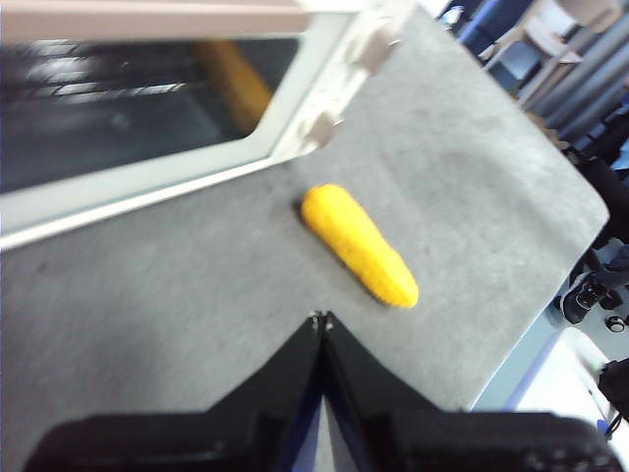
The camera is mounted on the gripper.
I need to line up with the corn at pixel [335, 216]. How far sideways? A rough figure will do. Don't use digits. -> One centimetre right
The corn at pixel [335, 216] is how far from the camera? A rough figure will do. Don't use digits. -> Thirty-eight centimetres
